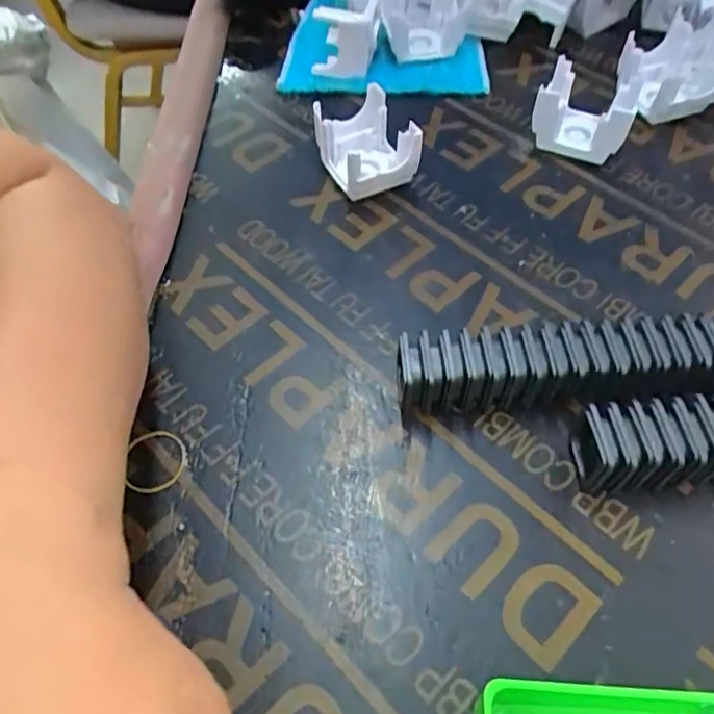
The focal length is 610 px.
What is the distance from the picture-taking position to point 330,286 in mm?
331

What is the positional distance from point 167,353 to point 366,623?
0.16 m

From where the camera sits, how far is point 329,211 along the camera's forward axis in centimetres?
35.8

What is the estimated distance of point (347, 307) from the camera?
1.055ft

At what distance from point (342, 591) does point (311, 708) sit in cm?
4.2

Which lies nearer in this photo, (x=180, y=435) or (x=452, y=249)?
(x=180, y=435)

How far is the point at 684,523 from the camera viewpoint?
254 millimetres

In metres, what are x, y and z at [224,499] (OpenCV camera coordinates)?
(-0.057, 0.061, 0.262)

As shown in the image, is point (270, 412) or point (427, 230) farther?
point (427, 230)

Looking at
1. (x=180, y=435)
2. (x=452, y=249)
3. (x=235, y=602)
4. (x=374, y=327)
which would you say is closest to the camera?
(x=235, y=602)

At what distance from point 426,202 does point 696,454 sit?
0.20m

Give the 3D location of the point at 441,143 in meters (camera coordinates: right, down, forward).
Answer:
(0.055, -0.138, 0.394)

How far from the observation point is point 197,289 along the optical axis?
329 mm

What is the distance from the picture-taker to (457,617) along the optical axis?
0.23 metres

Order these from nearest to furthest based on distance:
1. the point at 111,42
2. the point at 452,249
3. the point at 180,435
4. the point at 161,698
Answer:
the point at 161,698 → the point at 180,435 → the point at 452,249 → the point at 111,42

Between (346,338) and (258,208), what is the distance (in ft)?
0.35

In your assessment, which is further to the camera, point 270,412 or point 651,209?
point 651,209

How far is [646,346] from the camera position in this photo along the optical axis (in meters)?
0.27

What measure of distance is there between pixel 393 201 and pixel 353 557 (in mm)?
212

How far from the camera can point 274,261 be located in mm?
344

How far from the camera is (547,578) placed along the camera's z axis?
0.794 feet

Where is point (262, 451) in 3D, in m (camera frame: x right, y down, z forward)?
(-0.042, 0.042, 0.274)

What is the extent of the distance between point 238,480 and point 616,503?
0.16 metres
